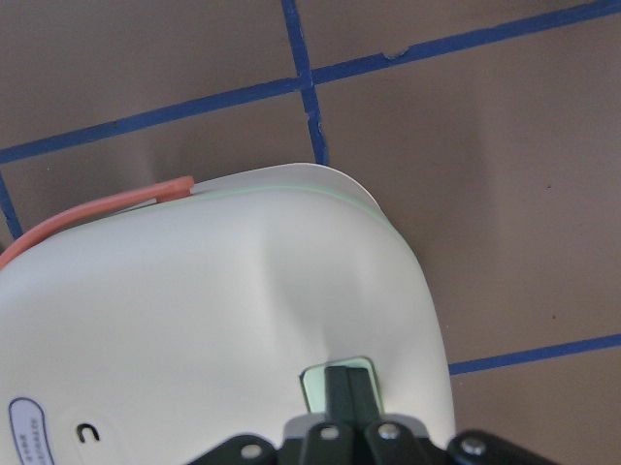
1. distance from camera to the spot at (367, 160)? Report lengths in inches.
12.5 inches
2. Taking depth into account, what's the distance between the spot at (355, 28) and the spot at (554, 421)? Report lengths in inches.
13.4 inches
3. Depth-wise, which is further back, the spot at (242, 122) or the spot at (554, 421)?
the spot at (554, 421)
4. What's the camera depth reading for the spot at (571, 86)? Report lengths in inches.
11.8 inches
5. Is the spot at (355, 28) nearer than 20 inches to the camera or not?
yes
